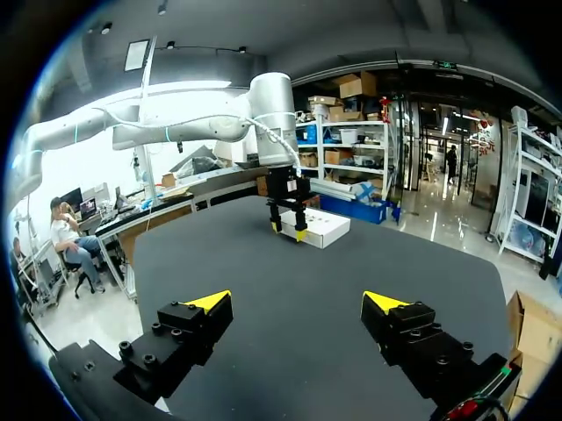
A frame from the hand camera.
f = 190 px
(1) Tell me by how much pixel 225,146 is farther from the camera than pixel 190,142.
(A) 55 cm
(B) 25 cm
Solution: A
(2) depth of pixel 320,202
(A) 971 cm
(B) 524 cm
(C) 1799 cm
(D) 283 cm
Solution: D
(3) Depth reading at pixel 149,184?
(A) 118 cm
(B) 54 cm
Solution: A
(4) Tell me the distance from the camera to pixel 377,108.
(A) 203 cm
(B) 318 cm
Solution: A
(5) Compared with pixel 440,183, is pixel 399,93 farther from the camera?
(A) No
(B) Yes
Solution: A
(6) Pixel 440,183 to pixel 377,108, how far?
(A) 955 cm
(B) 476 cm
(C) 238 cm
(D) 119 cm
Solution: B
